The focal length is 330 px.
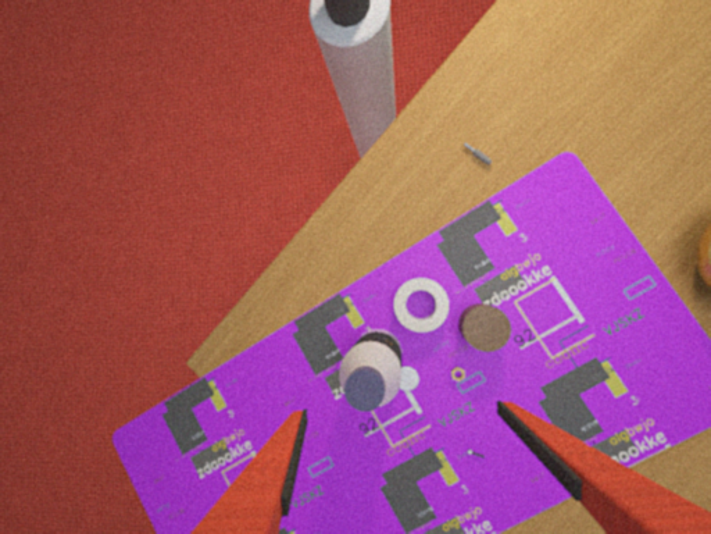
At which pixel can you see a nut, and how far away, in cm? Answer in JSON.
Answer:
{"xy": [461, 376], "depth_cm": 35.0}

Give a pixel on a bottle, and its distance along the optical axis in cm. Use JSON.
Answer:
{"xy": [371, 366], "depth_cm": 26.0}

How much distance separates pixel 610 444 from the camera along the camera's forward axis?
332mm

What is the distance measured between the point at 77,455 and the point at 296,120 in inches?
55.73

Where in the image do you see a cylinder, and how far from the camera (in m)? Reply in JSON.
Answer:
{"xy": [485, 327], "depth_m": 0.326}

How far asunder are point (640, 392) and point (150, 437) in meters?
0.541

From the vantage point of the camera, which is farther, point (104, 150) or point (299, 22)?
point (104, 150)

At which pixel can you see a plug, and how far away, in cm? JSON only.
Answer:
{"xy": [479, 155], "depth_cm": 35.7}

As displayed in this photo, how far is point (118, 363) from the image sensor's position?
1189mm

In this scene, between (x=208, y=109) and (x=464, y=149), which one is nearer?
(x=464, y=149)

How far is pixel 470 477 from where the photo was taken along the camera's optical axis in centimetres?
35.1

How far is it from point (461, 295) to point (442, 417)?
13.2 cm

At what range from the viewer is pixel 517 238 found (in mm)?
353

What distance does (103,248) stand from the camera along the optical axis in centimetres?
121.6

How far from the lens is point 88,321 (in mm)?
1213

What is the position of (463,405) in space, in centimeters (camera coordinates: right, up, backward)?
(11.4, -14.6, -35.4)

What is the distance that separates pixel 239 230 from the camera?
114.0cm

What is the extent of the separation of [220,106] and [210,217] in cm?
39.1

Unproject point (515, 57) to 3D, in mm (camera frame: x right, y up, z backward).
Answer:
(174, 226, -363)

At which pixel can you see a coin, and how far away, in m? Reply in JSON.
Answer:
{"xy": [408, 378], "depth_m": 0.362}

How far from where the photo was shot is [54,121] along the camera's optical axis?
1267 mm

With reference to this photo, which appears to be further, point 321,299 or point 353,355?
point 321,299
